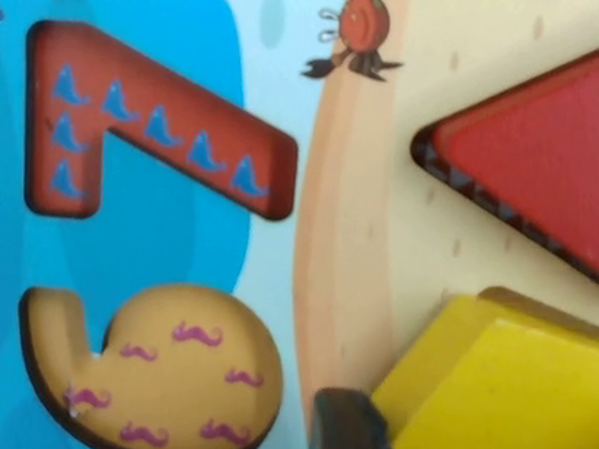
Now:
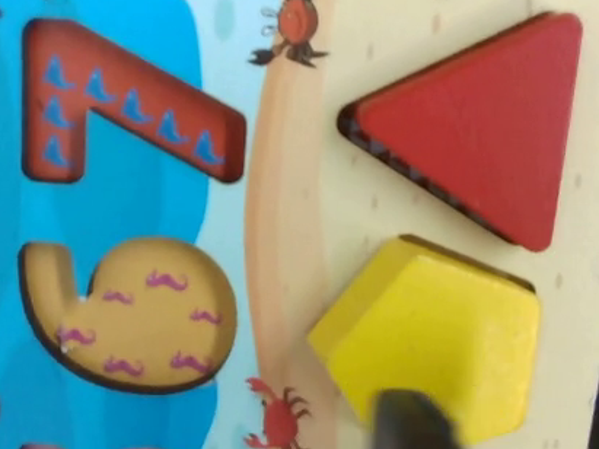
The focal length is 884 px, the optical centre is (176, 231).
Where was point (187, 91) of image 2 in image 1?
[225, 109]
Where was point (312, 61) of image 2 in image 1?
[381, 74]
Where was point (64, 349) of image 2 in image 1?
[74, 413]
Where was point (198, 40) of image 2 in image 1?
[240, 47]
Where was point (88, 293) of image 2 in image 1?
[102, 348]
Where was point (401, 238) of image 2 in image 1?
[481, 294]
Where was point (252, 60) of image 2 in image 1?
[307, 72]
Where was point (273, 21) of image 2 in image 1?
[333, 24]
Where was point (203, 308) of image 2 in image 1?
[240, 368]
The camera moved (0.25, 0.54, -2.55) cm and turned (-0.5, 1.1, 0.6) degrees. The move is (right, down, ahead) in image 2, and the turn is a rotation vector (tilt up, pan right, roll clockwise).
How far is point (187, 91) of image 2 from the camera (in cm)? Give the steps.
Same point in image 1: (225, 109)
Lens distortion: small
Corrected for the turn = (225, 109) rotated by (0.5, -1.1, -0.6) degrees = (207, 101)
Shift in x = 207 - 187 = 20 px
Pixels from centre = 207 - 176 = 31 px
Depth = (focal length * move right - pixels from centre * move ahead) / shift = (884 * 0.25 - 31 * (-2.55)) / 20 = (221 - (-79.05)) / 20 = 300.05 / 20 = 15.0 cm
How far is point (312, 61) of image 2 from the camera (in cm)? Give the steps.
Same point in image 1: (381, 74)
Lens distortion: small
Corrected for the turn = (381, 74) rotated by (0.5, -1.1, -0.6) degrees = (362, 65)
Shift in x = 362 - 312 = 50 px
Pixels from centre = 362 - 176 = 186 px
Depth = (focal length * move right - pixels from centre * move ahead) / shift = (884 * 0.25 - 186 * (-2.55)) / 50 = (221 - (-474.3)) / 50 = 695.3 / 50 = 13.9 cm
